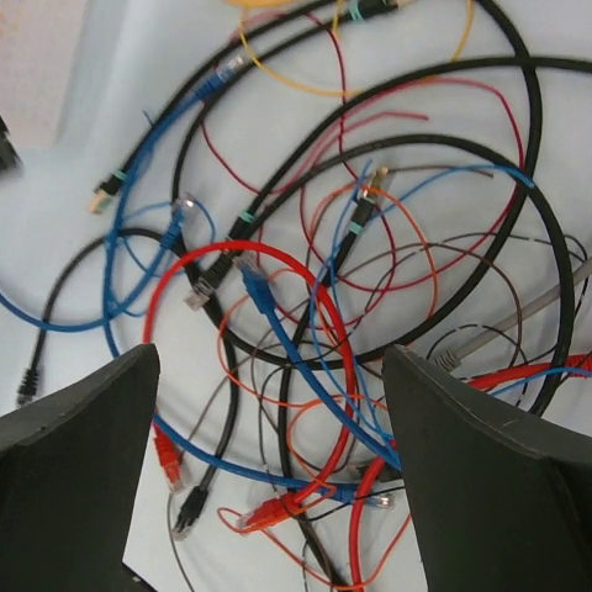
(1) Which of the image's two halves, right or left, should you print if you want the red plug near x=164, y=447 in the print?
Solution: left
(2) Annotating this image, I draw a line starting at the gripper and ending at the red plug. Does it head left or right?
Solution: left
